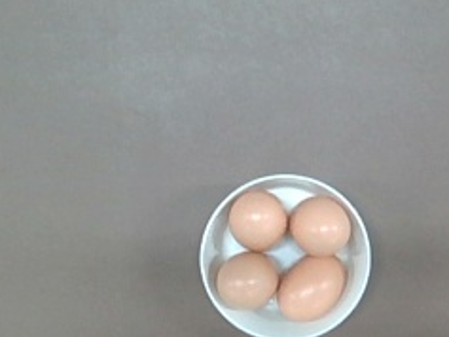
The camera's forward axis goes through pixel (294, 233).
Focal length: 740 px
**position of the top egg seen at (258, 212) wrt camera, x right, y up, z backward, units centimetres?**
(-2.5, 1.4, -50.7)

